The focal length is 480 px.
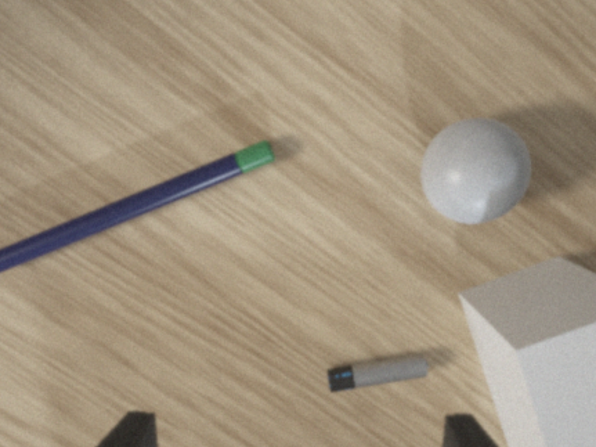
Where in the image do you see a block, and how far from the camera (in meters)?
(577, 382), 0.154 meters

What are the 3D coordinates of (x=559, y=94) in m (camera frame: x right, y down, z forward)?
(0.108, -0.053, 0.195)

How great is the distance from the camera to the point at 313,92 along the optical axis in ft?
0.642

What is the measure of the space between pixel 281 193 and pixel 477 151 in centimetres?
8.1

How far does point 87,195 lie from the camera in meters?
0.204

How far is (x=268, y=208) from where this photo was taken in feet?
0.670

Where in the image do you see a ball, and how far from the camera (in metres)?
(476, 170), 0.162 metres

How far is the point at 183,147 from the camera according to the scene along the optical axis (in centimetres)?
20.0

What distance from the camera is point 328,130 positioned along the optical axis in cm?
19.8

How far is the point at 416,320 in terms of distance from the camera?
0.213m

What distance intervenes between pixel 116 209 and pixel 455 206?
13.2cm

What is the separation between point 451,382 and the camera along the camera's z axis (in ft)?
0.716

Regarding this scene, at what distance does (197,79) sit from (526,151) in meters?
0.128

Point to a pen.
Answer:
(123,209)

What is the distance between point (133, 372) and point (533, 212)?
0.192 metres

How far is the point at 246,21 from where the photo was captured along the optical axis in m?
0.191

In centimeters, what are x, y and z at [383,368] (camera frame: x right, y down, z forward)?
(3.8, 6.4, 20.7)

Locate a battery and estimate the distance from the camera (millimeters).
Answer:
(376, 372), 207 millimeters
